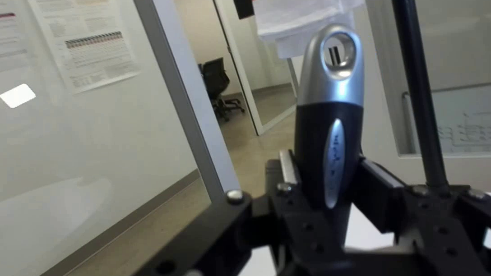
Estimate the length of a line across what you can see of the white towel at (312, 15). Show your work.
True size ≈ 15.4 cm
Endpoints: (255, 15), (352, 15)
Size in pixels = 352 − 255 = 97 px
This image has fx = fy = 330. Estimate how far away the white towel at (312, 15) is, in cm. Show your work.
Depth = focal length × true size ÷ size in pixels = 330 × 15.4 ÷ 97 = 52.4 cm
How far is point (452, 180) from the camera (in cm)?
160.3
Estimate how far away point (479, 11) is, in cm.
135.8
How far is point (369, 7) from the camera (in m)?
1.506
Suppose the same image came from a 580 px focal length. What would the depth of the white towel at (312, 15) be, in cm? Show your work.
Depth = focal length × true size ÷ size in pixels = 580 × 15.4 ÷ 97 = 92.1 cm
